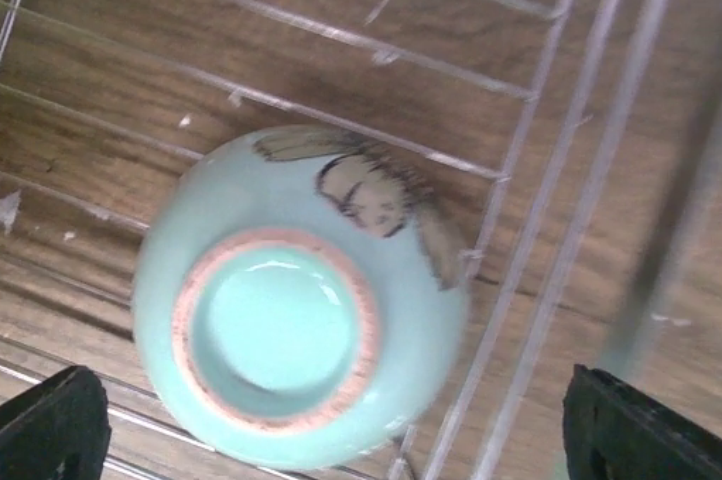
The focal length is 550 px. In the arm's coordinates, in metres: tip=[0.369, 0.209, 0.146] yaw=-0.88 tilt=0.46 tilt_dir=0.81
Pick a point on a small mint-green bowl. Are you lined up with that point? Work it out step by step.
Small mint-green bowl: pixel (298, 305)
Where the gripper would land: (345, 344)
Gap right in the image ≈ -0.012 m
Gap up in the image ≈ 0.010 m
Image right, in the arm's axes = (cos(yaw), sin(yaw)) = (cos(-0.88), sin(-0.88)) = (0.637, -0.771)
Image up, in the arm's axes = (-sin(yaw), cos(yaw)) = (0.771, 0.637)
Move = gap right × image right + gap up × image up = -0.012 × (0.637, -0.771) + 0.010 × (0.771, 0.637) = (0.000, 0.016) m
Target = tip + move = (0.369, 0.209) + (0.000, 0.016) = (0.369, 0.225) m
Distance to move = √(0.000² + 0.016²) = 0.016 m
Lined up (within 0.02 m)? 0.016 < 0.02, so yes
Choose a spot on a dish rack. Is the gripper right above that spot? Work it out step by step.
Dish rack: pixel (23, 246)
Where the gripper would land: (345, 344)
Gap right in the image ≈ -0.142 m
Gap up in the image ≈ 0.017 m
Image right, in the arm's axes = (cos(yaw), sin(yaw)) = (cos(-0.88), sin(-0.88)) = (0.637, -0.771)
Image up, in the arm's axes = (-sin(yaw), cos(yaw)) = (0.771, 0.637)
Move = gap right × image right + gap up × image up = -0.142 × (0.637, -0.771) + 0.017 × (0.771, 0.637) = (-0.077, 0.120) m
Target = tip + move = (0.369, 0.209) + (-0.077, 0.120) = (0.292, 0.329) m
Distance to move = √((-0.077)² + 0.120²) = 0.143 m
Lined up (within 0.02 m)? 0.143 ≥ 0.02, so no
